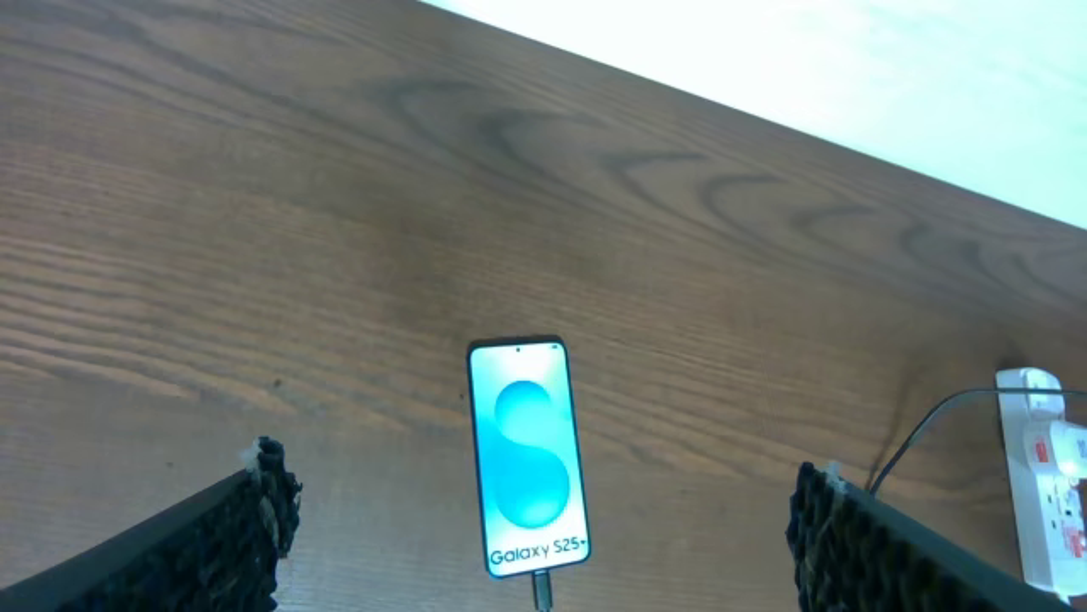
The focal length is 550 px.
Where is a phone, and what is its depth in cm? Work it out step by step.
Position in the image: (534, 517)
Edge pixels: (518, 338), (539, 568)
Apparent size = sqrt((539 - 518)**2 + (568 - 338)**2) = 231 px
Real size ~ 16.0 cm
Distance from the camera = focal length * real size / apparent size = 550 * 16.0 / 231 = 38.1 cm
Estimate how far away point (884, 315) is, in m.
0.54
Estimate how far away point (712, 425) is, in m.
0.45
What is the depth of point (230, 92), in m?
0.40
